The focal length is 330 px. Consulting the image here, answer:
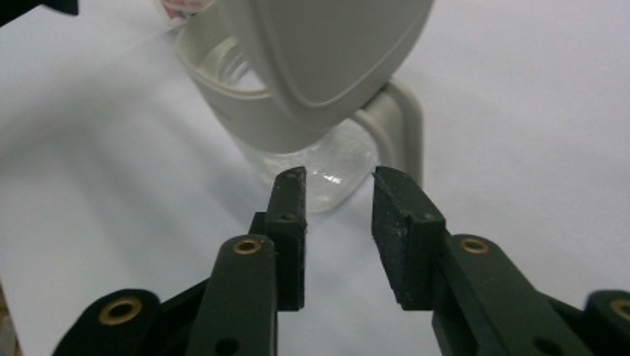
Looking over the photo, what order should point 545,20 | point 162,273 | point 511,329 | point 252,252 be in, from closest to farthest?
point 511,329 < point 252,252 < point 162,273 < point 545,20

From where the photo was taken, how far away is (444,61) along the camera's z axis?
0.242 m

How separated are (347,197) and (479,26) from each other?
0.176m

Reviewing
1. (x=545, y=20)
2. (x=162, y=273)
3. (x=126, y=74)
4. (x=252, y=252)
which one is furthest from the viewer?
(x=126, y=74)

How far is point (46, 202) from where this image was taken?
0.259 meters

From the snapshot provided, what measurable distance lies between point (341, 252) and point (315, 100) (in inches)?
4.34

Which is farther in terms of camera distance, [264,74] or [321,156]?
[321,156]

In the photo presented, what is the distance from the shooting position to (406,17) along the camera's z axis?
0.107 meters

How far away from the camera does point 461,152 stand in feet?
0.658

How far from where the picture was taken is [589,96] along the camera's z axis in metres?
0.201

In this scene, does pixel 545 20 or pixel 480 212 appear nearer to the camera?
pixel 480 212

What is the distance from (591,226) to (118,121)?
1.130ft

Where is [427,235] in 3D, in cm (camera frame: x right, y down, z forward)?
(2.6, 1.3, 7.5)

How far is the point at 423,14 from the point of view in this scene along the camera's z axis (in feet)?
0.375

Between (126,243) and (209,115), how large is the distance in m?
0.113

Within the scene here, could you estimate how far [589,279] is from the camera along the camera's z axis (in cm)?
15.1

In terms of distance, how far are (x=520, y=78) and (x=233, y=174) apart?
0.205m

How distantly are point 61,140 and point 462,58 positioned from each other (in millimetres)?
346

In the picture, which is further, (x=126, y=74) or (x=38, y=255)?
(x=126, y=74)

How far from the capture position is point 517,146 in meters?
0.195

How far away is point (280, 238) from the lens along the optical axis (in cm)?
7.6

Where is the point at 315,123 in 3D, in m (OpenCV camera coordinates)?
(0.000, -0.017, 0.103)

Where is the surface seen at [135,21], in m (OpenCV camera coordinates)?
(-0.206, -0.179, 0.375)
